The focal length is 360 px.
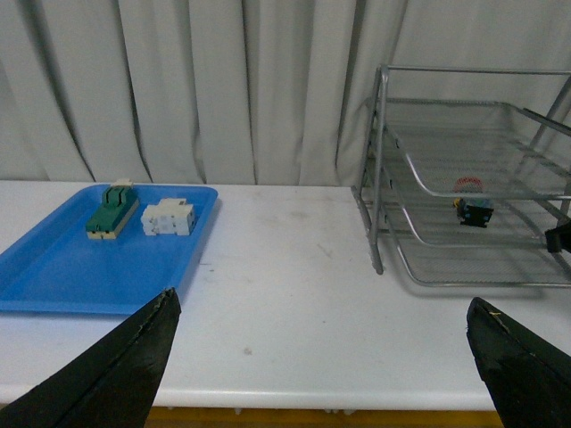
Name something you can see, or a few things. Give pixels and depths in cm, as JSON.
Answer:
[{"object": "green-and-cream switch block", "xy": [111, 210], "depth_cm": 59.1}, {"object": "rack", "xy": [378, 168], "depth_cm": 48.4}, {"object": "white terminal block", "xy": [169, 218], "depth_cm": 56.6}]

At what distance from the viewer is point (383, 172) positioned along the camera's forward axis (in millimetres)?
499

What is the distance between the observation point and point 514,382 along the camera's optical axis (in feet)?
0.263

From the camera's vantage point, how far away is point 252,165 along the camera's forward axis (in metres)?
0.716

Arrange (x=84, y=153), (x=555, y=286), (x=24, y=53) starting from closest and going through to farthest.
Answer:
(x=555, y=286), (x=24, y=53), (x=84, y=153)

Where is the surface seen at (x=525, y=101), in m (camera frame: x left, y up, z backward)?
(-0.432, 0.212, -0.633)

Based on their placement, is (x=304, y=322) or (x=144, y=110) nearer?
(x=304, y=322)

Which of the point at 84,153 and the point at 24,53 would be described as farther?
the point at 84,153

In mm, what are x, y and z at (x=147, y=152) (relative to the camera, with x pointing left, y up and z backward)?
(270, 132, -697)

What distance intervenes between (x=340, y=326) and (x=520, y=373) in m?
0.367

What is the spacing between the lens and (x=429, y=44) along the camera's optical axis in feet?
1.926

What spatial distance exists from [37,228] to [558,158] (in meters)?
0.807

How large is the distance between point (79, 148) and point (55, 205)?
12.4 centimetres

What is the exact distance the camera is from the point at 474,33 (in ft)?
1.880

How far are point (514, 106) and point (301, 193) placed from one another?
0.411 m

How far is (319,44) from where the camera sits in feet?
1.883

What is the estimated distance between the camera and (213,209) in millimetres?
674

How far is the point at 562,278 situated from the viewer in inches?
20.09
